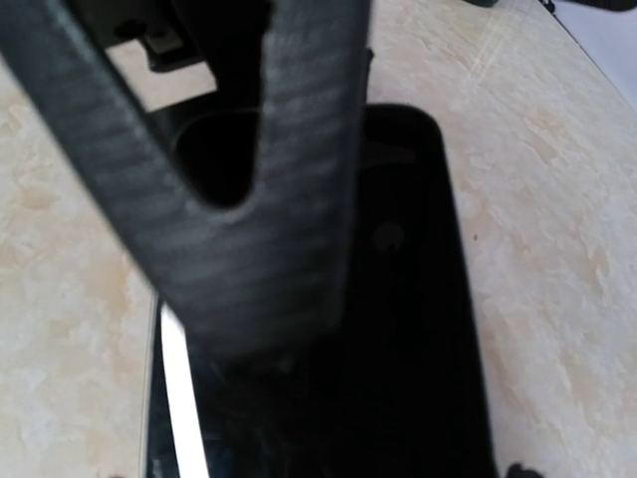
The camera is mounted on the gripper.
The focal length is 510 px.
the point at (39, 161) z-depth (inches):
10
the point at (403, 38) vs the point at (489, 166) nearer:
point at (489, 166)
the point at (20, 400) depth (from camera) (inches):
7
the point at (112, 343) range from camera (inches):
8
nearer of the point at (20, 335) and the point at (571, 322):
point at (20, 335)
